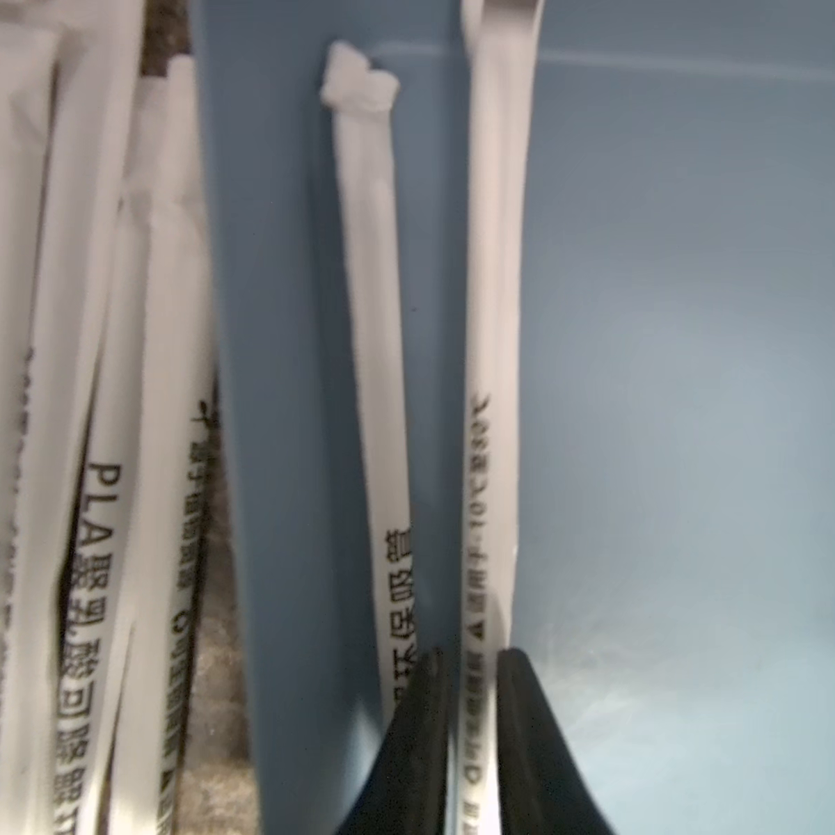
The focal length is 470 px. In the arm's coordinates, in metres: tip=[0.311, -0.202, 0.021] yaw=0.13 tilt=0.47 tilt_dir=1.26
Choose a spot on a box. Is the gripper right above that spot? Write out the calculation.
Box: pixel (749, 433)
Spot straight below the gripper: (464, 670)
Error right in the picture ≈ 0.063 m
Error up in the picture ≈ 0.044 m
Picture right, in the arm's axes = (cos(yaw), sin(yaw)) = (cos(0.13), sin(0.13)) = (0.992, 0.130)
Picture up, in the arm's axes = (-sin(yaw), cos(yaw)) = (-0.130, 0.992)
Move = error right × picture right + error up × picture up = 0.063 × (0.992, 0.130) + 0.044 × (-0.130, 0.992) = (0.057, 0.052) m
Target = tip + move = (0.311, -0.202) + (0.057, 0.052) = (0.368, -0.150) m
Distance to move = √(0.057² + 0.052²) = 0.077 m
Lined up (within 0.02 m)? 0.077 ≥ 0.02, so no
